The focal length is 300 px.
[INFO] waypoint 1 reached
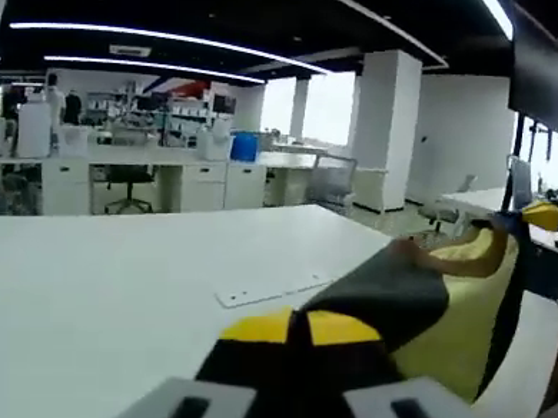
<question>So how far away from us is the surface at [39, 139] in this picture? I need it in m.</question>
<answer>1.70 meters.</answer>
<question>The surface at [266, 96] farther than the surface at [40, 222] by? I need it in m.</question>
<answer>5.19 meters.</answer>
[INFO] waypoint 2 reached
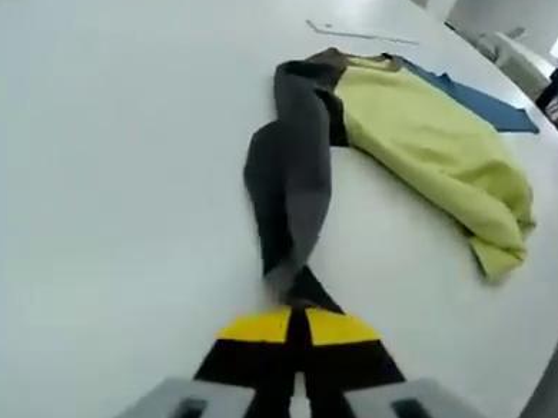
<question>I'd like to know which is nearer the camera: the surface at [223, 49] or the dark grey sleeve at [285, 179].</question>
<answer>The dark grey sleeve at [285, 179].</answer>
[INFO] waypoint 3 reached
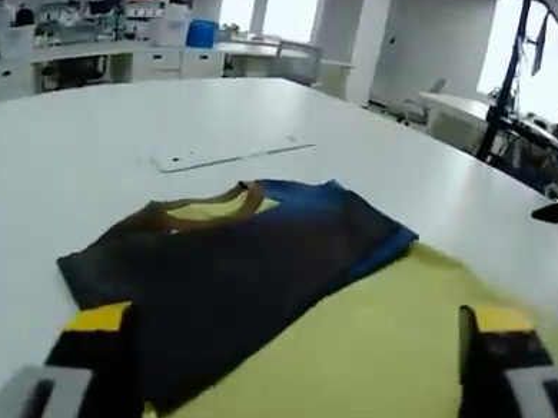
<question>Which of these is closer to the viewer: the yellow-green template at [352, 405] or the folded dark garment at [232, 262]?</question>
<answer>The yellow-green template.</answer>
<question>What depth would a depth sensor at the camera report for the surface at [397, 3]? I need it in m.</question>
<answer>4.30 meters.</answer>
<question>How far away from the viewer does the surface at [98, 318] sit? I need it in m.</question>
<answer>0.09 meters.</answer>
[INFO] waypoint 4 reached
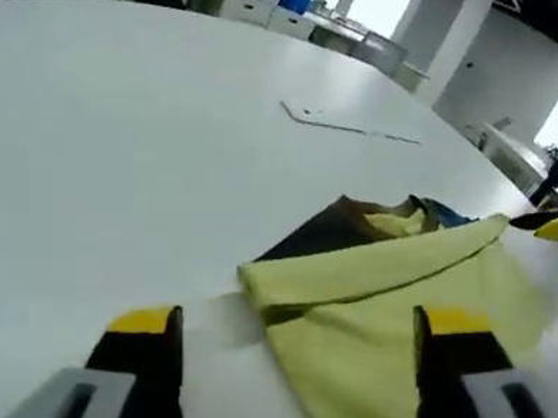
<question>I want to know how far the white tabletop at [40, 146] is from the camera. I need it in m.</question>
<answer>0.18 meters.</answer>
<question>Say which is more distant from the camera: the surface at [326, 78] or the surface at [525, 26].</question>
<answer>The surface at [525, 26].</answer>
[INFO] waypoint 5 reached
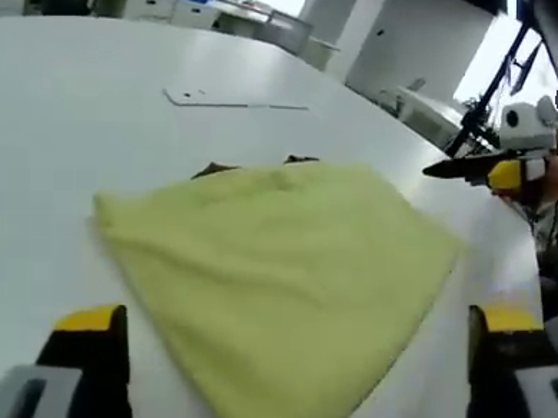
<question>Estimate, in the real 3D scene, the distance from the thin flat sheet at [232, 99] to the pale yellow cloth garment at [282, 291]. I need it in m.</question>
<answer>0.35 meters.</answer>
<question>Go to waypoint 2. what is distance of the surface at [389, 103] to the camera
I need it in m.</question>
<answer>0.35 meters.</answer>
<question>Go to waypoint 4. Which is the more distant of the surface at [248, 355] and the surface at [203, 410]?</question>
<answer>The surface at [248, 355].</answer>
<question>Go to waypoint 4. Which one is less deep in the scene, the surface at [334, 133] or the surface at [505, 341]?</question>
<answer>The surface at [505, 341].</answer>
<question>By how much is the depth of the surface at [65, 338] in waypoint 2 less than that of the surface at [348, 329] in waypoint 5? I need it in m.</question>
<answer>0.06 meters.</answer>
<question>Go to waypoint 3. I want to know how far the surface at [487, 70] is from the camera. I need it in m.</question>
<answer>3.63 meters.</answer>
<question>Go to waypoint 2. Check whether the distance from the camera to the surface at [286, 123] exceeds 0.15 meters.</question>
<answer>Yes.</answer>
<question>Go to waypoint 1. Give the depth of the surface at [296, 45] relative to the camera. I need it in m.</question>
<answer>4.97 meters.</answer>
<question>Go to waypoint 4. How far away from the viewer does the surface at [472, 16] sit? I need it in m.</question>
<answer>3.19 meters.</answer>
